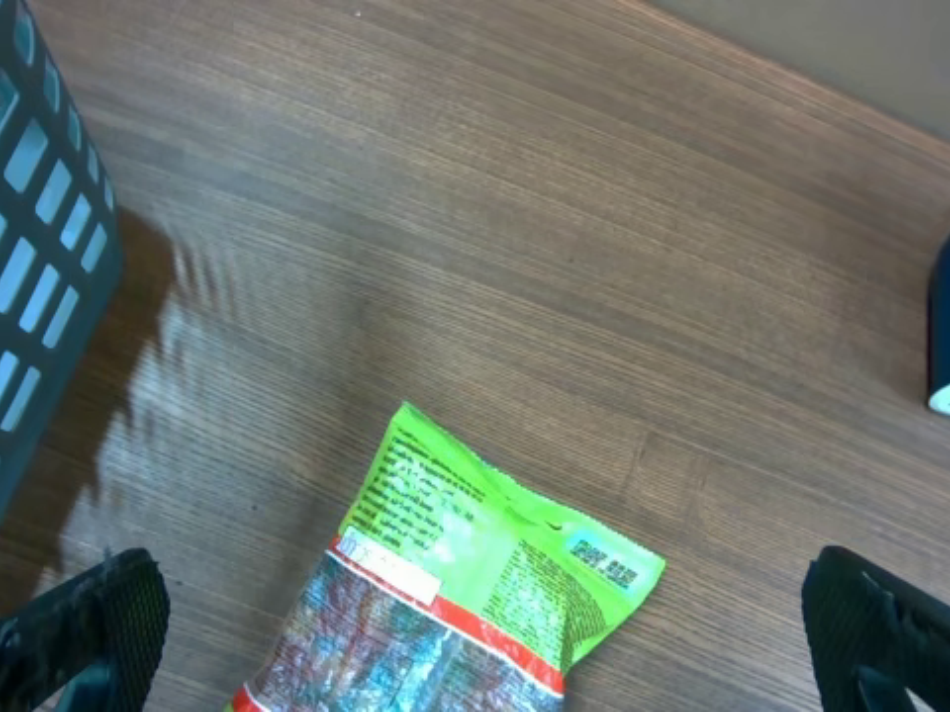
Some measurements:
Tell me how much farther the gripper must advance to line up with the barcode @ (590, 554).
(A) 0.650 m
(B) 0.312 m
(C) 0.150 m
(C) 0.150 m
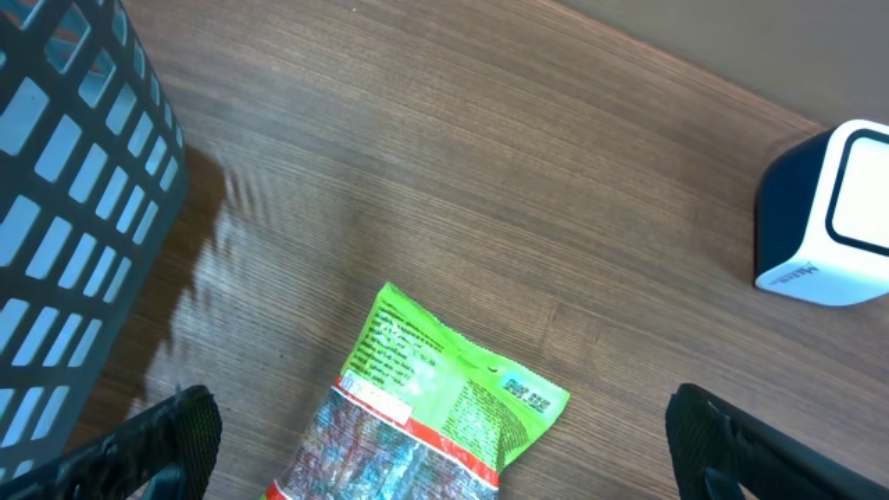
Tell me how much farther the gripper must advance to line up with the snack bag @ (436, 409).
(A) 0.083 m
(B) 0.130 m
(B) 0.130 m
